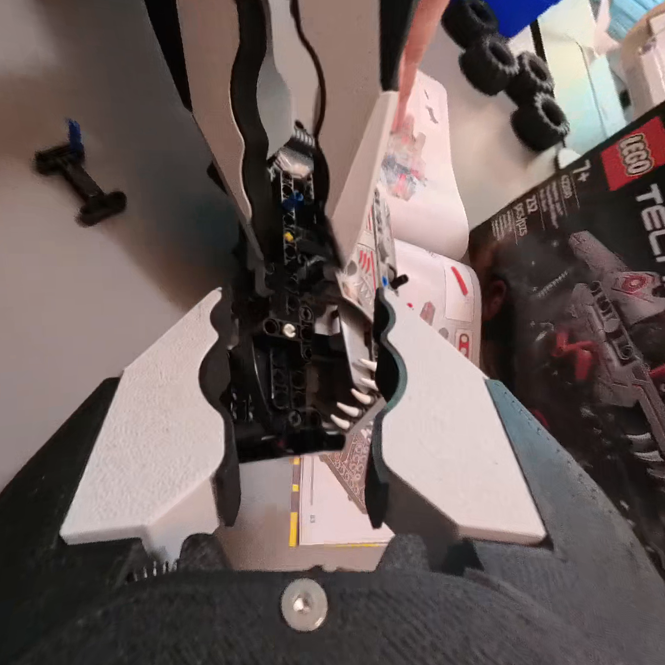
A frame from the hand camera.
> Estimate depth: pixel column 146, row 485. Use centimetres. Roughly is fine.
Roughly 7 centimeters.
> From the camera's point of view, which is nearer: pixel column 395, row 47 or pixel column 92, row 21?
It's pixel column 395, row 47.
> Is pixel column 13, row 155 at a shallower depth than pixel column 412, row 169?
yep
> I want to know how far pixel column 433, row 305 is from the camera. Use centimetres. Roughly is fine.
Its depth is about 27 centimeters.
